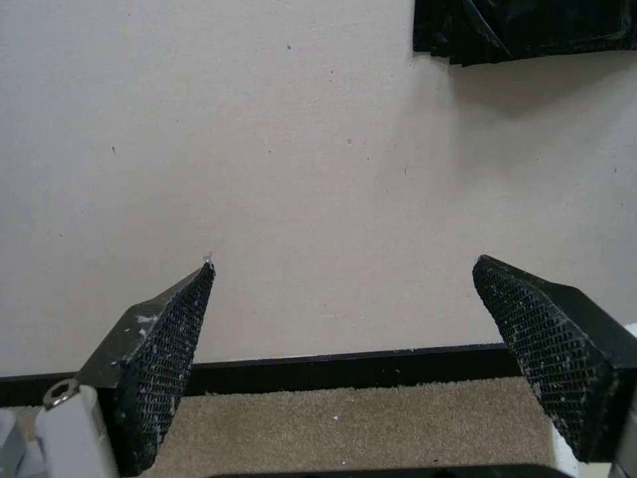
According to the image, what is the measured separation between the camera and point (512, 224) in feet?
1.528

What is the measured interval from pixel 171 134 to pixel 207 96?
0.217 feet

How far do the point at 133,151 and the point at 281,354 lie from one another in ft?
1.077

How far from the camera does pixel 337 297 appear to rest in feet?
1.704

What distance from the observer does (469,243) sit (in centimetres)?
47.9

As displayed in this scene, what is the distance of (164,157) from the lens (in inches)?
17.75

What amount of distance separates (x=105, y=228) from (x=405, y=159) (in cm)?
45.3

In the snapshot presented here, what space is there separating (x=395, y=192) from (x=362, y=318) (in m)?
0.168

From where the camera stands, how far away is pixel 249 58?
15.91 inches

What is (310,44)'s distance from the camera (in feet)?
1.299

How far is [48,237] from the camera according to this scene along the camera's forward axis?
499 millimetres

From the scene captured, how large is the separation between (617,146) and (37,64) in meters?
0.760

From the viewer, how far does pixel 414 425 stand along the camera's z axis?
1.678 ft

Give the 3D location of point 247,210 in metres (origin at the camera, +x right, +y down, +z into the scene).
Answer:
(-0.101, -0.034, 0.473)

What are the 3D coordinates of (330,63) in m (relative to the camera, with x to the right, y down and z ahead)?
(0.016, -0.167, 0.402)

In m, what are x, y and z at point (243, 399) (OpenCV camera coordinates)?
(-0.133, 0.211, 0.578)

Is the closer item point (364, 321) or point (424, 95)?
point (424, 95)

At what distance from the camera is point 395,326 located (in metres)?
0.535

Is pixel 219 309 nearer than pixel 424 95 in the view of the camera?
No

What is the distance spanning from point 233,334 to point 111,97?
318 millimetres
